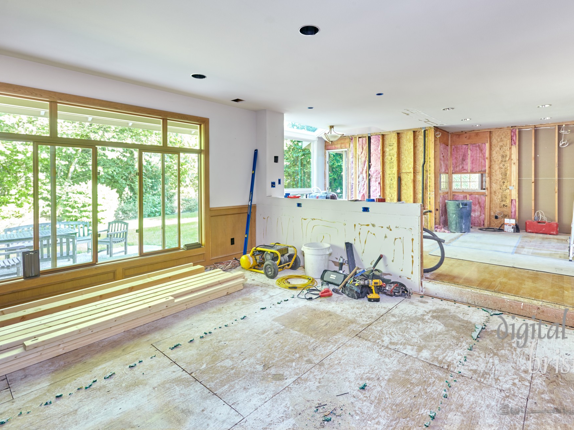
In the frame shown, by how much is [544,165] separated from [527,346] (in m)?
6.95

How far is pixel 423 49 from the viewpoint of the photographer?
3.30 m

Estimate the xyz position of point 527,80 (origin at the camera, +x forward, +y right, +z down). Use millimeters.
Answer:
(4301, 3338, -1866)

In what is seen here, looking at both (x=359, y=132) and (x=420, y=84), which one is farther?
(x=359, y=132)

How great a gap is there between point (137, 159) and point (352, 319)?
388cm

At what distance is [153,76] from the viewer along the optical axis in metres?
4.32

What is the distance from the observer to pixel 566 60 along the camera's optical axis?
356 cm

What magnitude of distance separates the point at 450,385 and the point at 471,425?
1.30ft

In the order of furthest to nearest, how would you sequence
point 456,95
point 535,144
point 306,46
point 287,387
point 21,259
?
point 535,144, point 456,95, point 21,259, point 306,46, point 287,387

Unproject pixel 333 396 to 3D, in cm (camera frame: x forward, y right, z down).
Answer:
(226, 34, 130)

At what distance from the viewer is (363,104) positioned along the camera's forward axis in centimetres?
576

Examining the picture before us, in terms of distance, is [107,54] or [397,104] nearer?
[107,54]

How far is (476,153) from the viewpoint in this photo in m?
8.62

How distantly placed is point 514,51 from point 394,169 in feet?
19.1

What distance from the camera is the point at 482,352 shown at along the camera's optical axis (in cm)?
277

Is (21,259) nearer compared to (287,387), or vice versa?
(287,387)

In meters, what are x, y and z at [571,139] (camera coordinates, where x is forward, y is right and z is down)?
(7.42, 6.82, -1.82)

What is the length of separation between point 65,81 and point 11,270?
241 cm

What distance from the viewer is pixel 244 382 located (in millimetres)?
2459

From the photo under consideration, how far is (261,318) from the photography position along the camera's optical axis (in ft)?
11.9

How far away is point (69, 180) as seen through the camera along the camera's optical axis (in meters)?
4.28

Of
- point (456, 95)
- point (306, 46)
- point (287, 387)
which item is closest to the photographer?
point (287, 387)

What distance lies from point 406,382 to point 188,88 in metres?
4.70
